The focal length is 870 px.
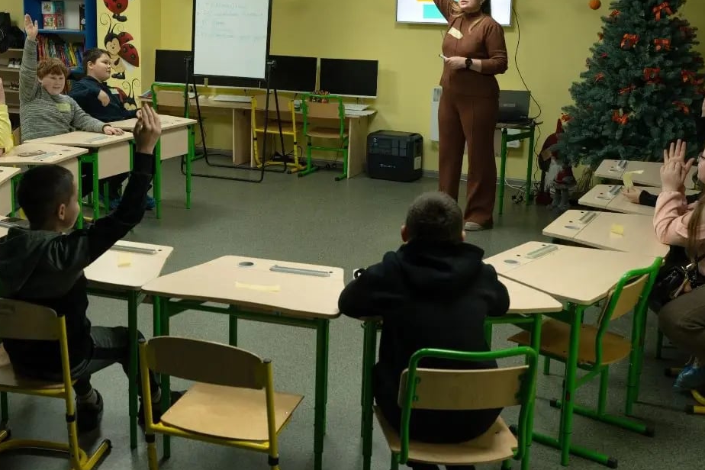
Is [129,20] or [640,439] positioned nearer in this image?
[640,439]

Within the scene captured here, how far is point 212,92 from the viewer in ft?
29.3

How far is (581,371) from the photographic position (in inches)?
161

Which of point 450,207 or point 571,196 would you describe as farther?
point 571,196

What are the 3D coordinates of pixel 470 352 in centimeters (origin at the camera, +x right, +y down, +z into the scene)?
(31, 31, 235)

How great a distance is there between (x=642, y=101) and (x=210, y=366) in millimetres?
5068

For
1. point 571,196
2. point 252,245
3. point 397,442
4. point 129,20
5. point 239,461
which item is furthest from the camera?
point 129,20

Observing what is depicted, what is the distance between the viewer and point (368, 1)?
8230 mm

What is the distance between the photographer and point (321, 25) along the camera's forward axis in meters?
8.44

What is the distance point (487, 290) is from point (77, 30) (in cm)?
762

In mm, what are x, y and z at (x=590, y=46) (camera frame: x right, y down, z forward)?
(2033, -1605, 7499)

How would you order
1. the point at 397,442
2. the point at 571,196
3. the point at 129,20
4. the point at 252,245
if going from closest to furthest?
1. the point at 397,442
2. the point at 252,245
3. the point at 571,196
4. the point at 129,20

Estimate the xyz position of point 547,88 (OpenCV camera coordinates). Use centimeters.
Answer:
(174, -131, 782)

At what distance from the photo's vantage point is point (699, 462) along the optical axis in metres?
3.17

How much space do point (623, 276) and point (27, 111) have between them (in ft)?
13.9

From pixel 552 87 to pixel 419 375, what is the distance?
235 inches

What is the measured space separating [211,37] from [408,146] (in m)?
2.07

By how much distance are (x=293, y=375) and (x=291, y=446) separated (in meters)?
0.62

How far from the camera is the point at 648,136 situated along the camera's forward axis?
6612mm

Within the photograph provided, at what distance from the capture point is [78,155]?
17.3 feet

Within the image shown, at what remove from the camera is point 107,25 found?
8811mm

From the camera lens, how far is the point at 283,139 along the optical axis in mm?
8667
